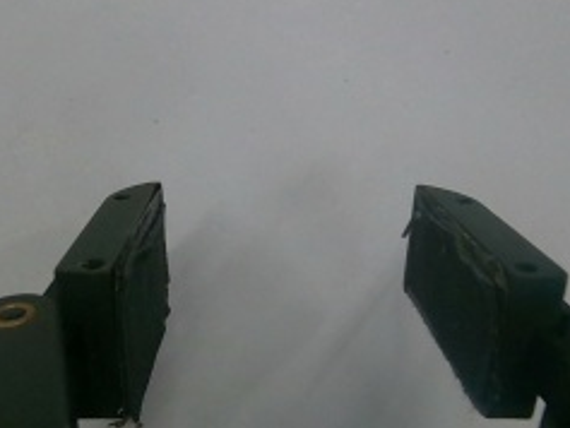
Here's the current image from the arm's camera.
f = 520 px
Query: What distance is the spot at (128, 68) from the camera at? A rough figure will do.
Result: About 14 centimeters.
Query: For the spot at (198, 203) and the spot at (417, 13), whose distance to the camera is larger?
Result: The spot at (417, 13).
Query: the spot at (371, 66) or the spot at (220, 222) nearer to camera
Result: The spot at (220, 222).
Query: What's the spatial distance between the spot at (371, 66) and the spot at (371, 354)? A rough figure will do.
Result: About 8 centimeters.
Query: Does the spot at (357, 179) lie beyond 30 centimeters of the camera? Write 1 for yes and 0 for no.
Result: 0
Query: The spot at (371, 354) is how far from the camera? A rough figure will do.
Result: About 13 centimeters.
